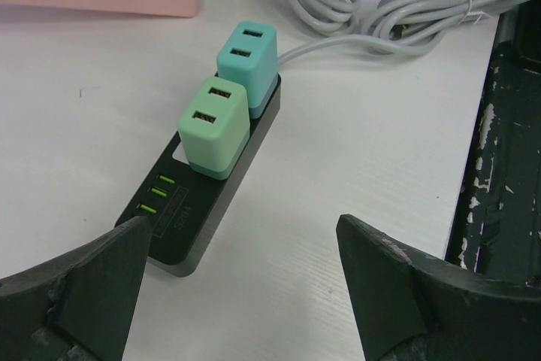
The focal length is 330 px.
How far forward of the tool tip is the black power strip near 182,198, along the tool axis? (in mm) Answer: 36
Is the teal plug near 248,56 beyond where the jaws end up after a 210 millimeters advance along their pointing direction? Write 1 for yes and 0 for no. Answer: 0
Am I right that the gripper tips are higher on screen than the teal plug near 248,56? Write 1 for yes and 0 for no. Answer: 0
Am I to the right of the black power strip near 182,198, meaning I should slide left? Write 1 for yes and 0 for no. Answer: 1
